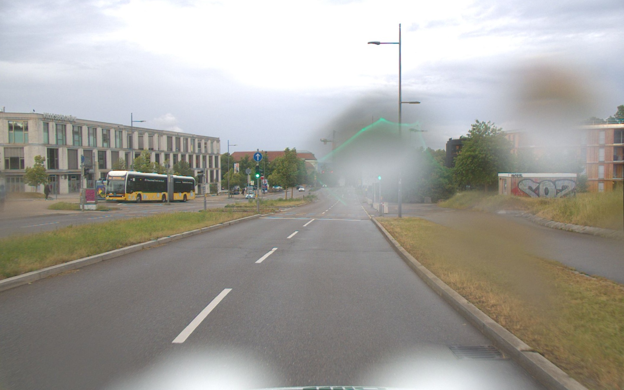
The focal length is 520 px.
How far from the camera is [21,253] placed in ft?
35.5

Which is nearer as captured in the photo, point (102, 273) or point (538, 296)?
point (538, 296)

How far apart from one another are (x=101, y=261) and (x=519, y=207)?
29.6 meters

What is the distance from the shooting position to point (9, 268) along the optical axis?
8.67 meters

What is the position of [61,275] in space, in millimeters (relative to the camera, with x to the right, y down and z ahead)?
(-4405, 1374, 9061)

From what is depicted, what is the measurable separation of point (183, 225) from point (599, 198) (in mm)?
14874

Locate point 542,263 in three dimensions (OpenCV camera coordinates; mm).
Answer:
(4311, 1297, 10043)

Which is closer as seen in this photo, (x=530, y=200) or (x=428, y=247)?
(x=428, y=247)

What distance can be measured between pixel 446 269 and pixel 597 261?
3.02 metres

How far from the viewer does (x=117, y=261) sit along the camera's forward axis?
10.8 m

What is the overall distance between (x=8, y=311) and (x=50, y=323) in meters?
1.01

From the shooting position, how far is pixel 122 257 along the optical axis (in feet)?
37.3

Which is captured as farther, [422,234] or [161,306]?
[422,234]

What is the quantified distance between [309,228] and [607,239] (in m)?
10.4

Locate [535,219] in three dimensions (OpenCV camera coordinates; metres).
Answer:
(9.92, 1.20, 23.89)

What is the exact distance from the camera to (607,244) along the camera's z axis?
1290cm

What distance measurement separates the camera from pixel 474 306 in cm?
652

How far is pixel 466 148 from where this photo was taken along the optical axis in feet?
156

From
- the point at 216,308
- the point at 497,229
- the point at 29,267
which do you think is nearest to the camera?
the point at 216,308

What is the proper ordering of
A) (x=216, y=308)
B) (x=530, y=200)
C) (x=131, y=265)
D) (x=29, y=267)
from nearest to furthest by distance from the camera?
(x=216, y=308) → (x=29, y=267) → (x=131, y=265) → (x=530, y=200)

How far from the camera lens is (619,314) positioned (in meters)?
5.98

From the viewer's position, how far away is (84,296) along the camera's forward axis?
7.46 m

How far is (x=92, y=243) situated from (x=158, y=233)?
273cm
